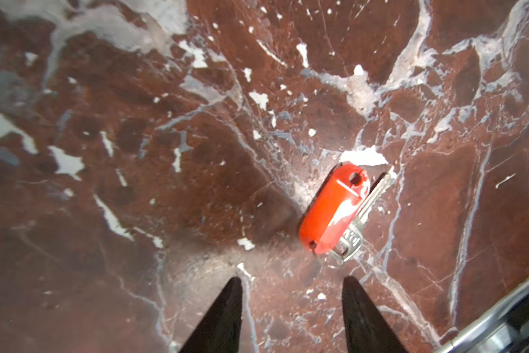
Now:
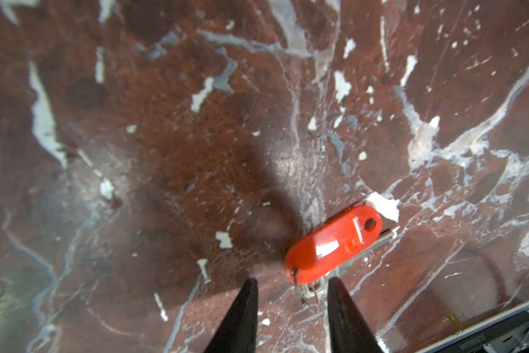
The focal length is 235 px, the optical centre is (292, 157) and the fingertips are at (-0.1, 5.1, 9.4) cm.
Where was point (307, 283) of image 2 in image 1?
[331, 252]
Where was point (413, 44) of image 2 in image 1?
[293, 37]
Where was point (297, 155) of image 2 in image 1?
[259, 161]
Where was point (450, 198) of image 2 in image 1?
[431, 116]
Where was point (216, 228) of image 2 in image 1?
[235, 237]
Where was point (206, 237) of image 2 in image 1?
[233, 247]
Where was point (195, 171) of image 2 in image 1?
[200, 207]
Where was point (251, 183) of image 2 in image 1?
[240, 196]
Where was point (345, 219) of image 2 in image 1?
[331, 185]
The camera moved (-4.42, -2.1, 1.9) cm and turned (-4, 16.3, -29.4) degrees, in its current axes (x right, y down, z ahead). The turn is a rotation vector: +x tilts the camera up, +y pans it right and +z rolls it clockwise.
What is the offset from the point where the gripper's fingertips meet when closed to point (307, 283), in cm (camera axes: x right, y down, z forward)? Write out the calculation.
Same point in image 1: (331, 252)
Lens distortion: small
With the camera's turn undone = (331, 252) rotated by (4, -16.3, 29.4) degrees = (219, 226)
Disparity in x = 219 - 307 = -88 px
Pixels from centre = 219 - 292 = -73 px
Depth = (focal length · move right - pixels from centre · move ahead) / disparity = (235 · (-4.42) - (-73) · 1.9) / (-88) = (-1038.7 - (-138.7)) / (-88) = -900 / (-88) = 10.2 cm
Right of the camera ≈ 0.6 cm
Down from the camera ≈ 5.1 cm
From the fingertips = (right, down, depth) - fingertips = (0.6, 5.1, 10.2) - (-0.1, 5.1, 9.4) = (0.7, 0.0, 0.8) cm
Between the fingers? maybe
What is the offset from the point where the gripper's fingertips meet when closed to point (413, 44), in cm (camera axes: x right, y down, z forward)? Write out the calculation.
Same point in image 1: (293, 37)
Lens distortion: small
With the camera's turn undone = (293, 37) rotated by (4, -16.3, 29.4) degrees = (293, 16)
Disparity in x = 293 - 413 = -120 px
Pixels from centre = 293 - 292 = 1 px
Depth = (focal length · move right - pixels from centre · move ahead) / disparity = (235 · (-4.42) - 1 · 1.9) / (-120) = (-1038.7 - 1.9) / (-120) = -1040.6 / (-120) = 8.7 cm
Right of the camera ≈ 4.5 cm
Down from the camera ≈ -3.9 cm
From the fingertips = (right, down, depth) - fingertips = (4.5, -3.9, 8.7) - (-0.1, 5.1, 9.4) = (4.6, -9.0, -0.7) cm
Between the fingers? no
